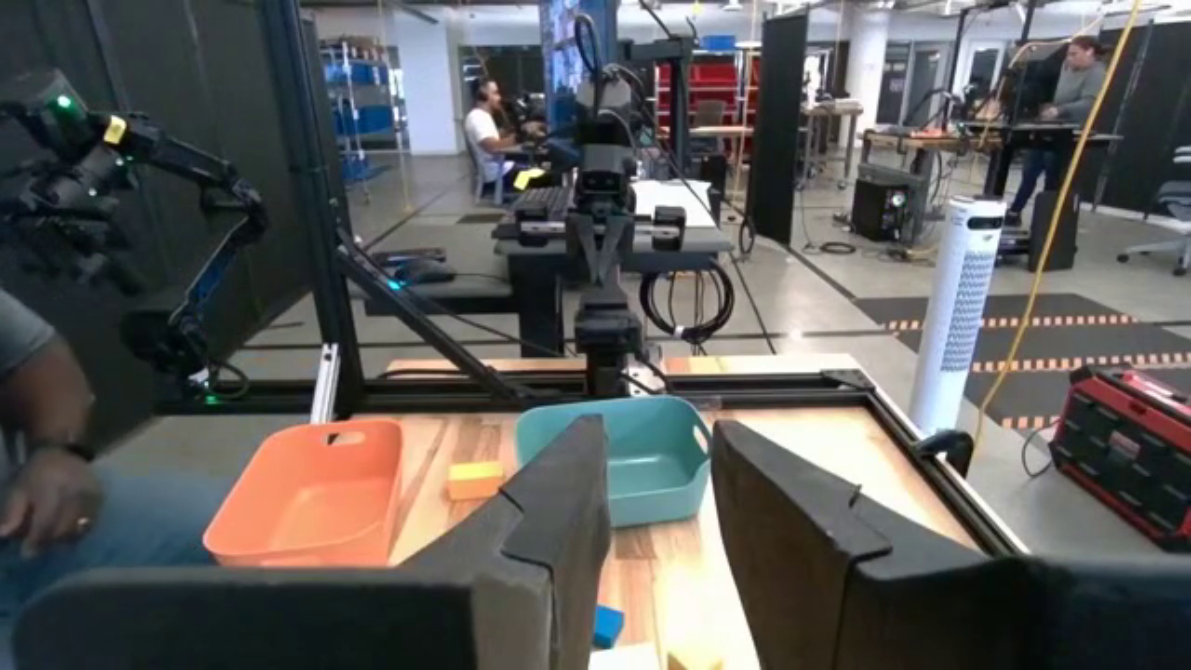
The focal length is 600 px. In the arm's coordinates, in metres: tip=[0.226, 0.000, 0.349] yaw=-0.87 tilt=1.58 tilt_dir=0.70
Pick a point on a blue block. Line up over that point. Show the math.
Blue block: at (609, 635)
Going straight down, the gripper lands: below the image
Gap right in the image ≈ -0.006 m
Gap up in the image ≈ 0.277 m
Image right, in the arm's axes = (cos(yaw), sin(yaw)) = (cos(-0.87), sin(-0.87)) = (0.645, -0.764)
Image up, in the arm's axes = (-sin(yaw), cos(yaw)) = (0.764, 0.645)
Move = gap right × image right + gap up × image up = -0.006 × (0.645, -0.764) + 0.277 × (0.764, 0.645) = (0.208, 0.183) m
Goal = tip + move = (0.226, 0.000) + (0.208, 0.183) = (0.434, 0.183) m
Length of the move = √(0.208² + 0.183²) = 0.277 m
Already lined up (within 0.02 m)? 0.277 ≥ 0.02, so no
